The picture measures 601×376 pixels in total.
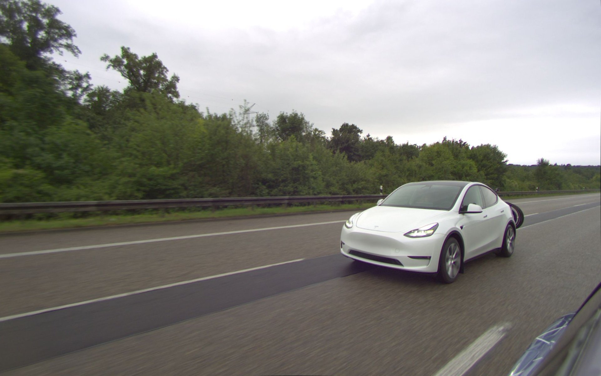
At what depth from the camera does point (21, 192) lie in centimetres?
1101

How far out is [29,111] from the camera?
14003 millimetres

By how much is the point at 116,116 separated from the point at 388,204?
35008mm

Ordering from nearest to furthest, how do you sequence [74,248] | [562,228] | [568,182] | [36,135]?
[74,248], [562,228], [36,135], [568,182]

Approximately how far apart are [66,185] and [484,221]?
586 inches

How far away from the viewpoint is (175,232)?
9118 mm

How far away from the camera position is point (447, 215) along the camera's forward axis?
16.8ft

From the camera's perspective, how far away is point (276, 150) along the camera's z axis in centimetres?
2036

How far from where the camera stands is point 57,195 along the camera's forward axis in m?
12.2

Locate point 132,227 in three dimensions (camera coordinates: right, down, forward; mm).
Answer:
(-5506, 1366, 10411)

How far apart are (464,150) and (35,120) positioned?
42309mm

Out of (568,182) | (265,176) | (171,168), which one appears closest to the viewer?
(171,168)

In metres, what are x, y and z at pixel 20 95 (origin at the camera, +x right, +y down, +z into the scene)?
(-12.88, -3.99, 14.52)

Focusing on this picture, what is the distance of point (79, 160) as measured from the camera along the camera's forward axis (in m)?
14.4

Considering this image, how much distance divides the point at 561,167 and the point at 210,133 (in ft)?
262

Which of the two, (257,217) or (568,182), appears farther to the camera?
(568,182)

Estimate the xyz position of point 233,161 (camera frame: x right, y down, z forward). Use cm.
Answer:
(-348, -121, 1713)

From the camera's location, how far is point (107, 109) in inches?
2021

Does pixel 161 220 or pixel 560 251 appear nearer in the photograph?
pixel 560 251

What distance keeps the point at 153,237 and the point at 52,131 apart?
10002 millimetres

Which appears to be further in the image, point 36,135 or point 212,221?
point 36,135

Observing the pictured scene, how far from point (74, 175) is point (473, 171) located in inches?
1558

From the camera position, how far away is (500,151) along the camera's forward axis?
4492 cm
